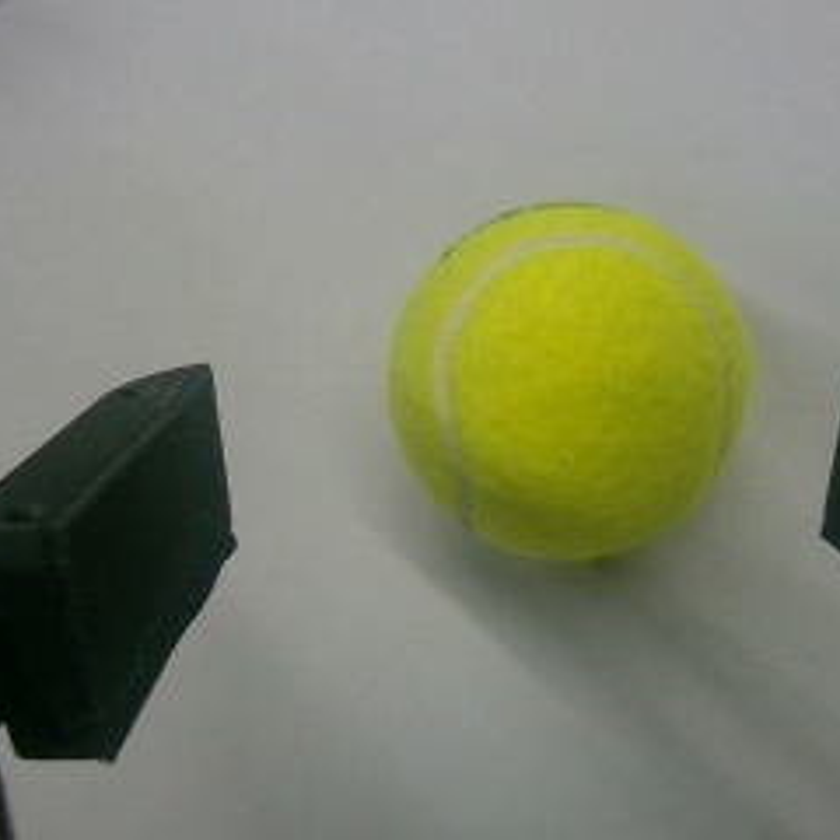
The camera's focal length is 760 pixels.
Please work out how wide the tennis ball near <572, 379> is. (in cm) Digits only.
6.0
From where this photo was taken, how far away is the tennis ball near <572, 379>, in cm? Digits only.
11.1
